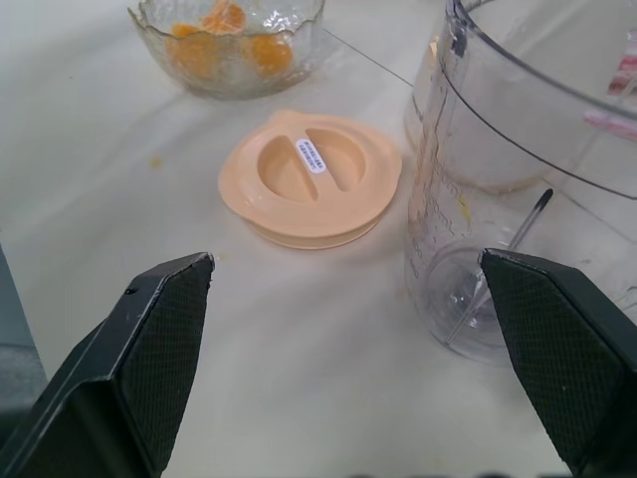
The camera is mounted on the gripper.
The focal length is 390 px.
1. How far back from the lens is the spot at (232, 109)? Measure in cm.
37.6
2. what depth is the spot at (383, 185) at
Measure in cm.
29.7
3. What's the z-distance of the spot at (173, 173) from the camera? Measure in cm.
32.3
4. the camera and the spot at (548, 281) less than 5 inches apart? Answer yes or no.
Yes
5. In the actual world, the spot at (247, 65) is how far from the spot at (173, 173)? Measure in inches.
4.8
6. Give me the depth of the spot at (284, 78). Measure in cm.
38.6
